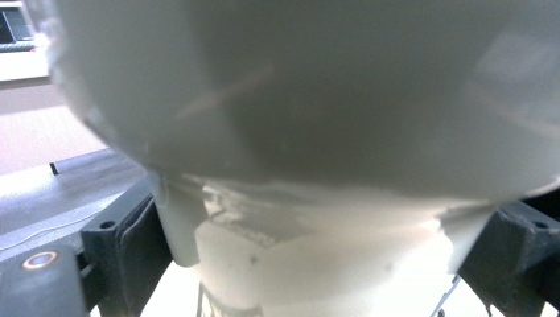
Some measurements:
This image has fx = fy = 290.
Checking: how far is the point at (103, 164) from my camera right now? Maybe 1.91m.
Can you tell me whether the point at (15, 197) or the point at (16, 98) is closer to the camera? The point at (16, 98) sits closer.
Depth to the point at (65, 143), please. It's roughly 1.24m from the lens.
Is the point at (32, 48) less than 0.7m away from where the picture was taken? Answer yes or no. no
